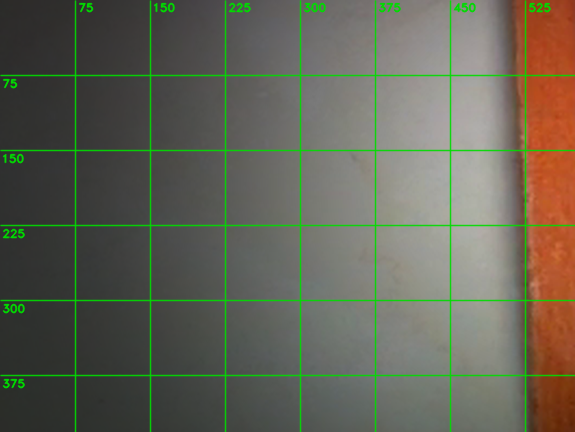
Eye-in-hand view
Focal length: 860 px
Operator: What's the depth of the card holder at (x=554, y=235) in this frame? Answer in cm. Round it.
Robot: 10cm
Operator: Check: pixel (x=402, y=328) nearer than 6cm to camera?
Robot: no
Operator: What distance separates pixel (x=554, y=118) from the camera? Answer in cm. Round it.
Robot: 10cm
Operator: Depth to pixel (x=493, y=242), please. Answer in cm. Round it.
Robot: 10cm
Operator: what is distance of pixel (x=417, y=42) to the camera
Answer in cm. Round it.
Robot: 10cm
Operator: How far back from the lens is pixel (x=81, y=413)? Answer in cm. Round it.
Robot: 10cm
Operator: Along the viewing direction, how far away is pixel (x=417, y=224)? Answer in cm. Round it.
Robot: 10cm
